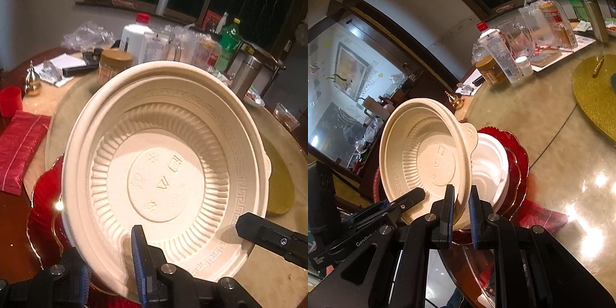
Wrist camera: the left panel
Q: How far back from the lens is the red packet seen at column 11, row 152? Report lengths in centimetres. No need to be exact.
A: 25cm
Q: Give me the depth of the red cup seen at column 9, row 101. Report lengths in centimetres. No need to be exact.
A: 30cm
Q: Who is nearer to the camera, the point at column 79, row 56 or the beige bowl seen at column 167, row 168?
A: the beige bowl seen at column 167, row 168
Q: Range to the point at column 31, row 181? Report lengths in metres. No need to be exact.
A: 0.25m
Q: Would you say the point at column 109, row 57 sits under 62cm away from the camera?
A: yes
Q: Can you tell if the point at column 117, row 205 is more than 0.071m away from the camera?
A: yes
